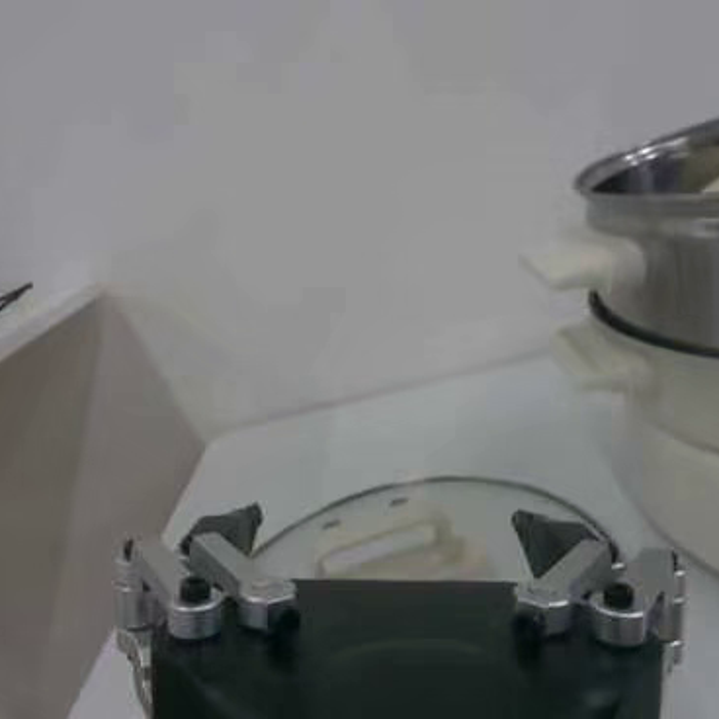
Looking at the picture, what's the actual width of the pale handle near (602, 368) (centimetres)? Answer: 3.2 centimeters
